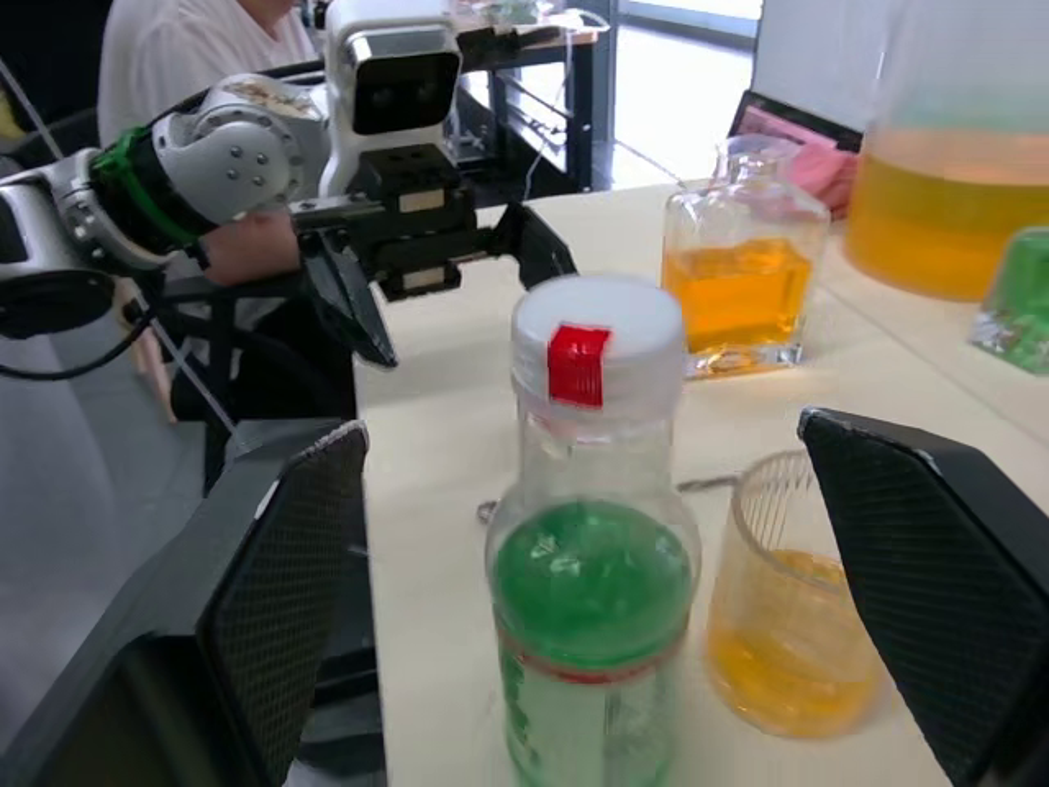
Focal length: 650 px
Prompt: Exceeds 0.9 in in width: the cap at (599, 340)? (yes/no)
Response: Yes.

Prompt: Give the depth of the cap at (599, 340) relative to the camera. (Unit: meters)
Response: Maybe 0.129 m.

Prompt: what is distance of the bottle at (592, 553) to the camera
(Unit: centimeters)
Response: About 16.1 cm.

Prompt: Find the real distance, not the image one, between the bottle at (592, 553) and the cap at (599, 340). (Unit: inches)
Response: My estimate is 2.4 in.

